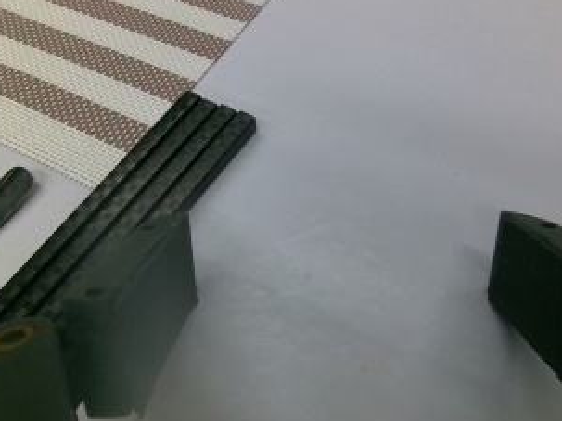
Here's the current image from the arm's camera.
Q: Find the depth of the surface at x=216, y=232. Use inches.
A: approx. 4.4 inches
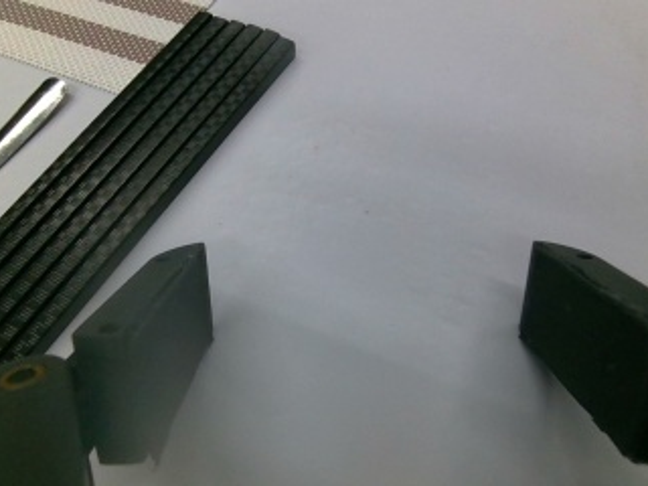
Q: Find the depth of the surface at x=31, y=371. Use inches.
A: approx. 2.3 inches
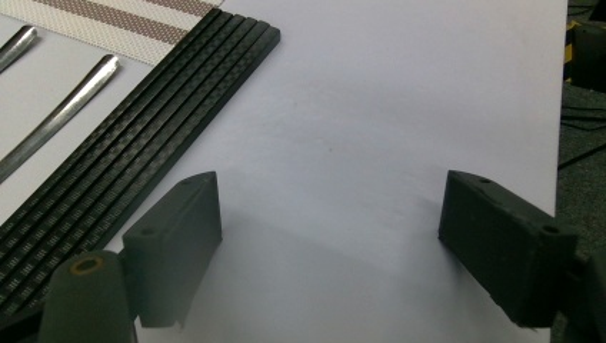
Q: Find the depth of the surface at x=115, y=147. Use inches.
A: approx. 4.6 inches
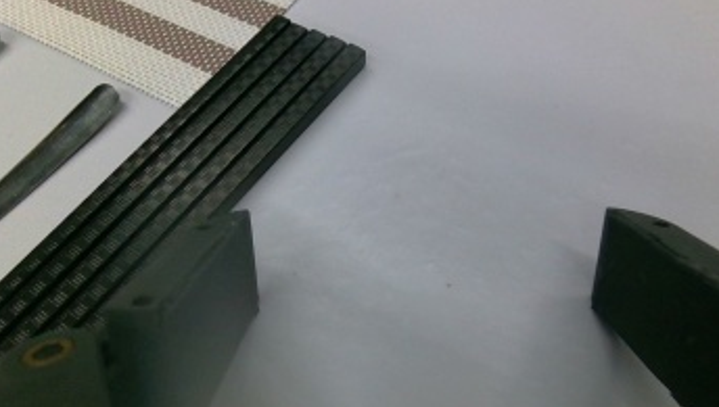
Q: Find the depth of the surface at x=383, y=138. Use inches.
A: approx. 4.8 inches
